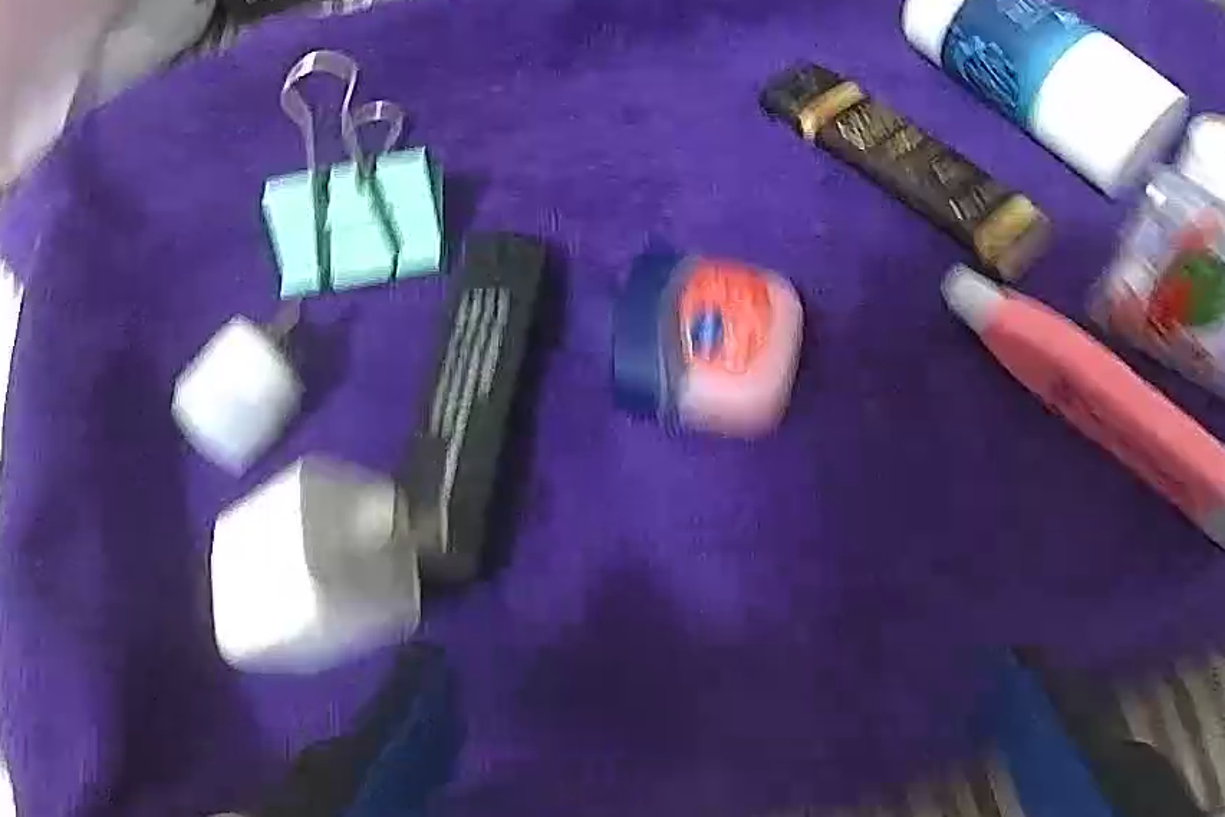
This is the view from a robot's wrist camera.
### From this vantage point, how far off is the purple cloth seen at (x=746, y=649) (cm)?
Somewhere near 15.7cm.

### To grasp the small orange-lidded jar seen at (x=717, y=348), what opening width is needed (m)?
Approximately 0.036m.

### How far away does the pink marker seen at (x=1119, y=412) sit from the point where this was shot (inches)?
Approximately 6.7in.

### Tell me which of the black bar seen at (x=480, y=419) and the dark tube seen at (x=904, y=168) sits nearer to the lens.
The black bar sits closer.

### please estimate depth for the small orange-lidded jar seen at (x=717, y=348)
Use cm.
16.5cm, roughly.

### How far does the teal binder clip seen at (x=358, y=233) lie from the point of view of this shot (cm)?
Around 18.8cm.

